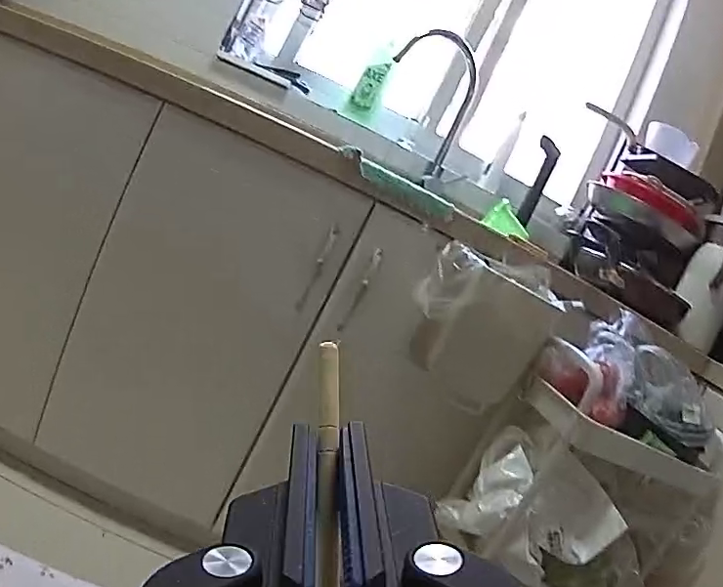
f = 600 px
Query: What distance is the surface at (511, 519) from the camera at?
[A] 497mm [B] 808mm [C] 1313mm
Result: B
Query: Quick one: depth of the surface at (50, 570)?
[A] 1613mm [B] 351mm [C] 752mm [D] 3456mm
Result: B
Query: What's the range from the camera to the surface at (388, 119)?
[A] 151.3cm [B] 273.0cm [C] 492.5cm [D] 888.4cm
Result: A
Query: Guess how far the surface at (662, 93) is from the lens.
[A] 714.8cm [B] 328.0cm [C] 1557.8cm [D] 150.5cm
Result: D
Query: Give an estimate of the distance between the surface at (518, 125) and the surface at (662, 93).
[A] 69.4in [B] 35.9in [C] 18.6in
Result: C
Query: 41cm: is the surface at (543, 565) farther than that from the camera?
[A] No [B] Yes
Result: B
